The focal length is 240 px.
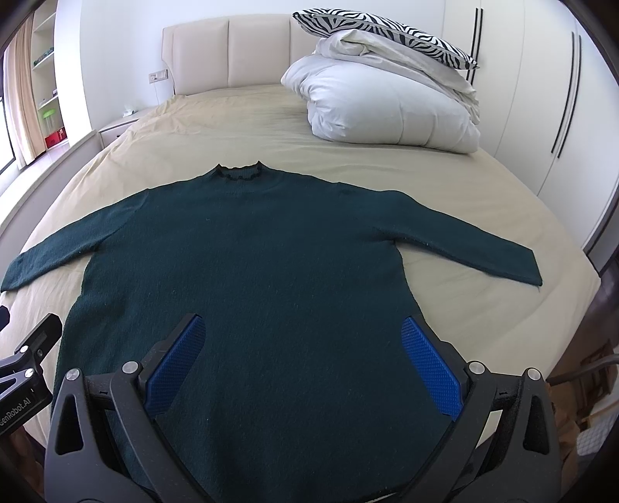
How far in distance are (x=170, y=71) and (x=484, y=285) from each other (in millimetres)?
2139

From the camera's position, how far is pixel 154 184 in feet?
1.45

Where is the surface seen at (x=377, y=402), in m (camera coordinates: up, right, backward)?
(-0.156, 0.076, -0.199)

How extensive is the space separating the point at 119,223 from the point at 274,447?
0.43m

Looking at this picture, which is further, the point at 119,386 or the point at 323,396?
the point at 323,396

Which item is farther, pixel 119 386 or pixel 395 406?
pixel 395 406

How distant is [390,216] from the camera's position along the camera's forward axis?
1.333ft

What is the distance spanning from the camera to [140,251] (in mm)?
308

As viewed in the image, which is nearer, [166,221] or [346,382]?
[346,382]

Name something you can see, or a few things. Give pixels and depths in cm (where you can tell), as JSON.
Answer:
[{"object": "folded white duvet", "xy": [387, 104], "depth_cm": 56.9}, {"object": "zebra-striped pillow", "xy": [382, 33]}]

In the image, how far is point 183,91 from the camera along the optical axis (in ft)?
4.15

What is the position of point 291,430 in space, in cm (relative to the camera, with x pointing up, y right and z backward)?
(-16.9, -1.1, -17.7)

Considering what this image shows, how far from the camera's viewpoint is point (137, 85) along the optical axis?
121.2 cm

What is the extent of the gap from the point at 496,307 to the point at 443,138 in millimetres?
638

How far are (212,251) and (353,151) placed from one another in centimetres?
47.0

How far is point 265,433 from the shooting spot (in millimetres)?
172

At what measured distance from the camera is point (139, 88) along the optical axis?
1.24m

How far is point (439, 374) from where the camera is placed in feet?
0.24
